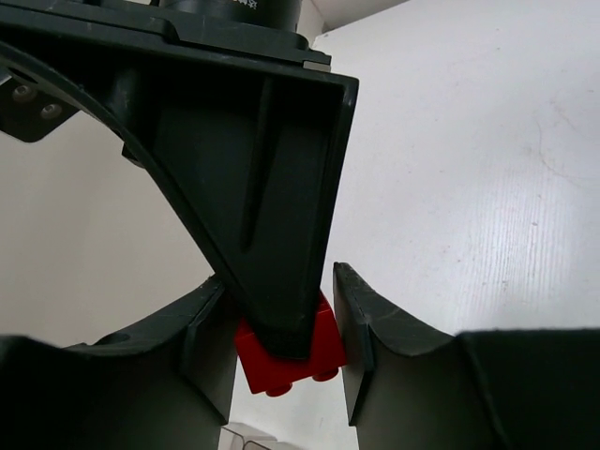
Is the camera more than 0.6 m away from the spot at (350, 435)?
no
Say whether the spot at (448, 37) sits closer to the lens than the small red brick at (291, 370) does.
no
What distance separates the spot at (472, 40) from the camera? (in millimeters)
528 mm or so.
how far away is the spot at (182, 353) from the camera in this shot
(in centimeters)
Its depth is about 8.1 cm.
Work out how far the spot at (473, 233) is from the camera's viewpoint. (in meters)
0.406 m or so.
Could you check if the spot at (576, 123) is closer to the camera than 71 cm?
yes
